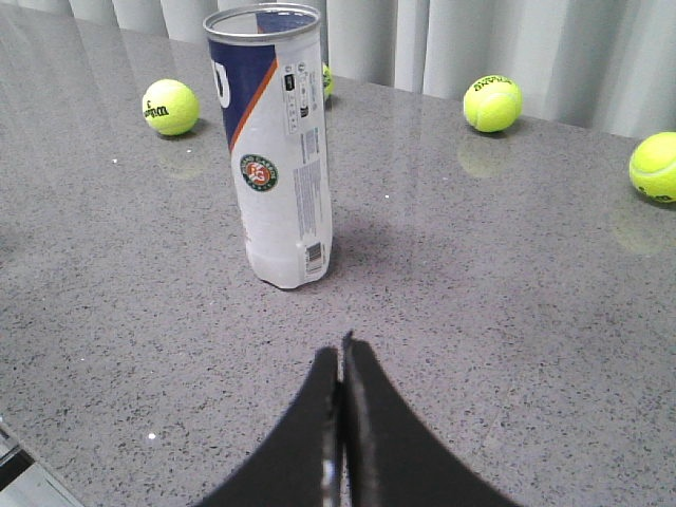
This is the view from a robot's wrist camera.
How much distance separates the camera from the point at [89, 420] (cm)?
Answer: About 34.4 centimeters
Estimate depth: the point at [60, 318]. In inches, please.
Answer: About 16.5 inches
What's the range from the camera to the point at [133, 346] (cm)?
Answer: About 39.2 centimeters
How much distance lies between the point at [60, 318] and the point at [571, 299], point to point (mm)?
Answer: About 407 millimeters
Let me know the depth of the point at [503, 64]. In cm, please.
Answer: About 67.9 centimeters
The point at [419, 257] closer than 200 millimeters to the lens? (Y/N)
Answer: N
